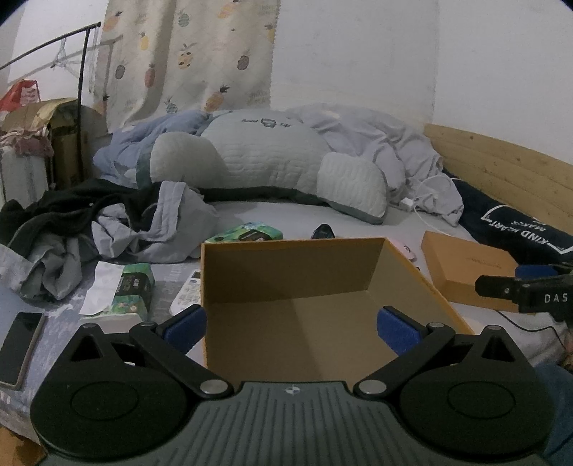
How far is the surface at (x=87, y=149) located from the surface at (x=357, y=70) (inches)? About 65.4 inches
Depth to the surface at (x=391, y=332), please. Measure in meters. About 0.122 meters
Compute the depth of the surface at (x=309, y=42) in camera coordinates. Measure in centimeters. About 119.3 centimeters
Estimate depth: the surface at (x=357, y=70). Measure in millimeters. About 1301 millimeters
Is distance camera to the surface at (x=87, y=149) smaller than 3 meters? Yes
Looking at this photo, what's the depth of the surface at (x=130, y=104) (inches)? About 44.2 inches
